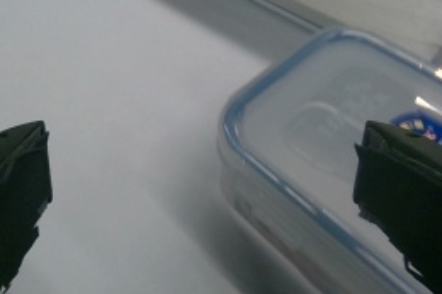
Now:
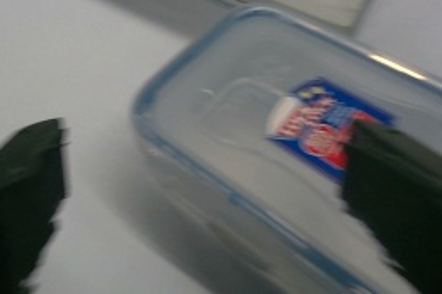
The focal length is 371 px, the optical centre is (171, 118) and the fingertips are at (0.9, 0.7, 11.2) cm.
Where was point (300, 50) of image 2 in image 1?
[396, 80]
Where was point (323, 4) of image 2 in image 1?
[405, 36]
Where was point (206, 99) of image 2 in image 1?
[296, 119]
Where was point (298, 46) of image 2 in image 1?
[394, 76]
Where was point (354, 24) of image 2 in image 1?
[438, 60]
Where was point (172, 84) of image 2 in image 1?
[260, 99]
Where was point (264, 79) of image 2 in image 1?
[357, 105]
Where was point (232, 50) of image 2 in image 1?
[322, 71]
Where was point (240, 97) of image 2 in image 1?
[332, 122]
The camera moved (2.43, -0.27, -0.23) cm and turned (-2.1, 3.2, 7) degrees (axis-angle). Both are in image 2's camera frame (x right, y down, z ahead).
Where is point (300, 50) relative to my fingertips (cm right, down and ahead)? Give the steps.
Same point in image 1: (396, 80)
Lens distortion: small
Without the rotation = (396, 80) rotated by (2.1, -3.2, -7) degrees = (363, 42)
Parallax in x = 363 - 300 = 63 px
Pixels from centre = 363 - 171 = 192 px
Depth = (focal length × move right - pixels from centre × move ahead) / parallax = (371 × 2.43 - 192 × (-0.23)) / 63 = (901.53 - (-44.16)) / 63 = 945.69 / 63 = 15.0 cm
Right of the camera = (x - centre x) × depth / focal length = (300 - 171) × 15.0 / 371 = 5.2 cm
Down from the camera = (y - centre y) × depth / focal length = (50 - 118) × 15.0 / 371 = -2.7 cm
Offset = (right, down, depth) - fingertips = (5.2, -2.7, 15.0) - (0.9, 0.7, 11.2) = (4.3, -3.4, 3.8) cm
If I closed now, would that point be between the fingertips? no
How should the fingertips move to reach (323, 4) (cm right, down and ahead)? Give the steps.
Same point in image 1: (405, 36)
Lens distortion: small
Without the rotation = (405, 36) rotated by (2.1, -3.2, -7) degrees = (367, -2)
Parallax in x = 367 - 323 = 44 px
Pixels from centre = 367 - 171 = 196 px
Depth = (focal length × move right - pixels from centre × move ahead) / parallax = (371 × 2.43 - 196 × (-0.23)) / 44 = (901.53 - (-45.08)) / 44 = 946.61 / 44 = 21.5 cm
Right of the camera = (x - centre x) × depth / focal length = (323 - 171) × 21.5 / 371 = 8.8 cm
Down from the camera = (y - centre y) × depth / focal length = (4 - 118) × 21.5 / 371 = -6.6 cm
Offset = (right, down, depth) - fingertips = (8.8, -6.6, 21.5) - (0.9, 0.7, 11.2) = (7.9, -7.3, 10.3) cm
If I closed now, would that point be between the fingertips? no
